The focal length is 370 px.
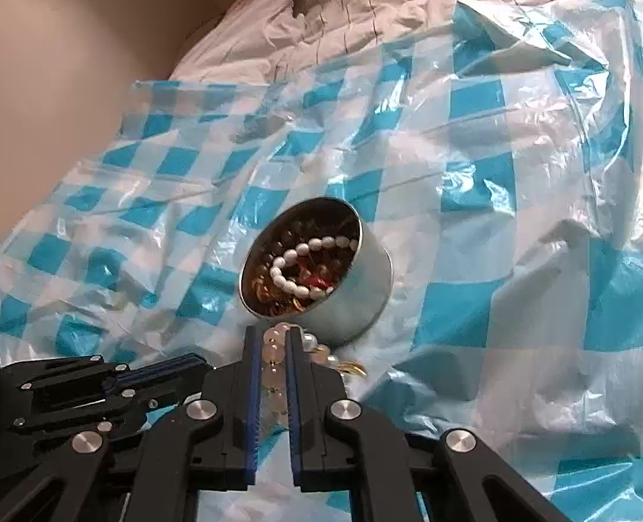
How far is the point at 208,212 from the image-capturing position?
1.461ft

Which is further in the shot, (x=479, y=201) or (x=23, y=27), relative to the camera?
(x=23, y=27)

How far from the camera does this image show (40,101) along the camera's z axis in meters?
0.626

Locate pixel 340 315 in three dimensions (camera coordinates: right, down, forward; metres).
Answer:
(0.012, 0.033, 0.222)

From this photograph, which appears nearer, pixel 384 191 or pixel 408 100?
pixel 384 191

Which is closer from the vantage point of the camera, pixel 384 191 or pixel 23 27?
pixel 384 191

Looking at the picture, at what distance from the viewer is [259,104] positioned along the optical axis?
563 mm

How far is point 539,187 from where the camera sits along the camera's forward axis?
0.697 feet

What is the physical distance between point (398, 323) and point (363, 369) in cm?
3.6

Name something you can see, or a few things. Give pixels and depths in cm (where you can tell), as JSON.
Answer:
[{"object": "pale pink bead bracelet", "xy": [274, 357]}, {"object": "round metal tin", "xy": [319, 280], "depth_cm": 24.0}]

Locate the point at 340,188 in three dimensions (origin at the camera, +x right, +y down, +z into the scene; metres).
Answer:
(0.017, -0.064, 0.325)

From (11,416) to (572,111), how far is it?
16.04 inches

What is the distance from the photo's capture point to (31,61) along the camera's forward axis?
0.586m

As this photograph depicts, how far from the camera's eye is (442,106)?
0.322 metres

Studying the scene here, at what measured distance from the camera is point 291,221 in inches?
10.91

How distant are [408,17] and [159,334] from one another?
56.5cm

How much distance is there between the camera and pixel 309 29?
2.123 ft

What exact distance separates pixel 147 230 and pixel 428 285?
37.8 centimetres
